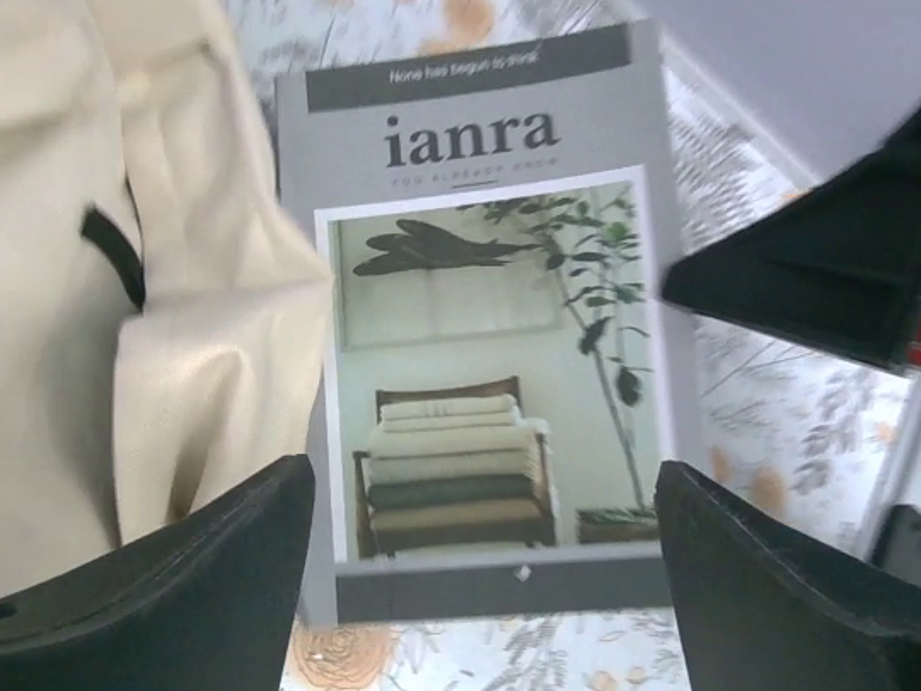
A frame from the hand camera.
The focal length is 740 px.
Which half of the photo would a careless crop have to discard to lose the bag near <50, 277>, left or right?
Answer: left
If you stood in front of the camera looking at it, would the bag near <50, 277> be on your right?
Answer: yes
